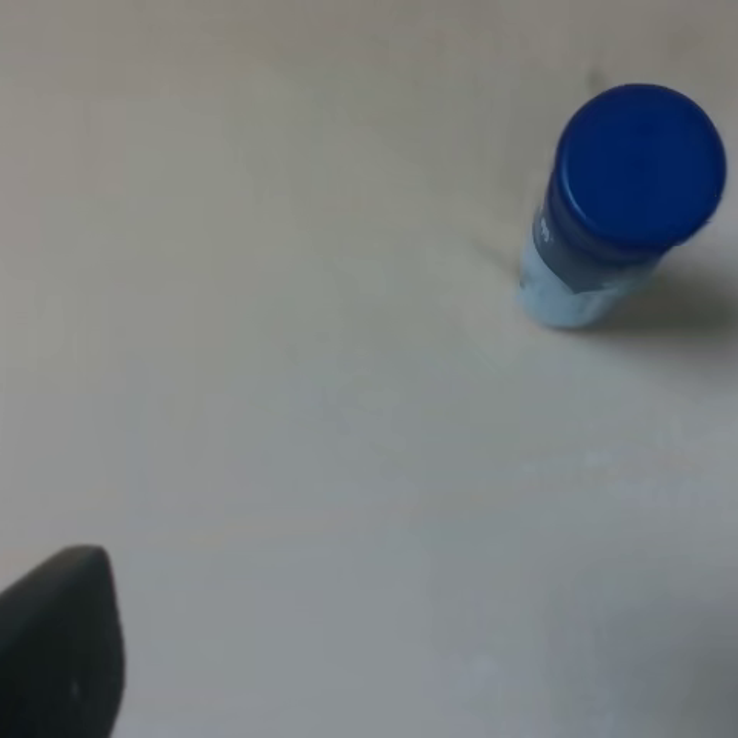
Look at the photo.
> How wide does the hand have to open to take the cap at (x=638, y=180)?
roughly 49 mm
